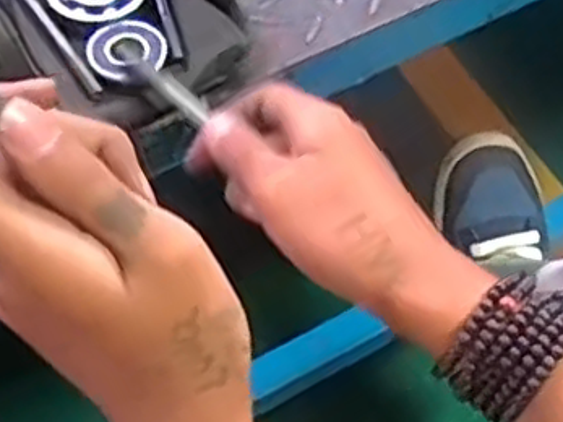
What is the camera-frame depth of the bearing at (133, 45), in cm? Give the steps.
Edge pixels: (85, 51), (169, 51)
Real span across the view: about 4.2 cm
Span in the image = 169 - 85 = 84 px
Focal length: about 950 px
Depth = focal length * real span / span in the image = 950 * 4.2 / 84 = 47.5 cm
